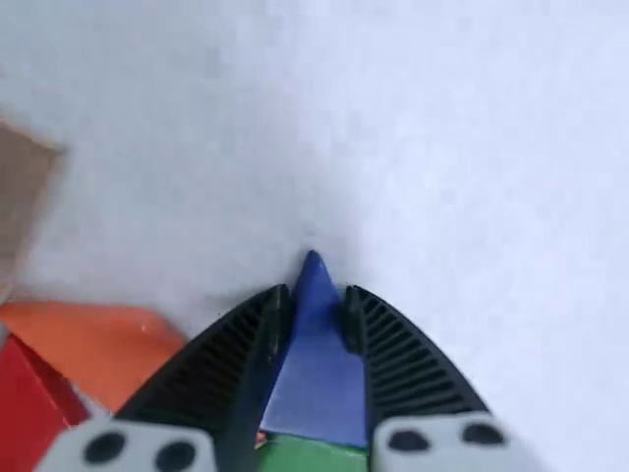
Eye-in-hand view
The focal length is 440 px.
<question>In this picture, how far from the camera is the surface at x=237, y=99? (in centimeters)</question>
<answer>11 centimeters</answer>
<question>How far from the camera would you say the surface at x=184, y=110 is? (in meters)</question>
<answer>0.11 meters</answer>
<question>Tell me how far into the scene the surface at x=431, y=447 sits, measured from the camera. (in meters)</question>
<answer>0.07 meters</answer>
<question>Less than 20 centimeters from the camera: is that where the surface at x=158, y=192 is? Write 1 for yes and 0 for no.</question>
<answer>1</answer>
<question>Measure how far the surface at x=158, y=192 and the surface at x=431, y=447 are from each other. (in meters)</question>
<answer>0.09 meters</answer>
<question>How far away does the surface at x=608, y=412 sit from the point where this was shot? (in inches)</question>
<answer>6 inches</answer>
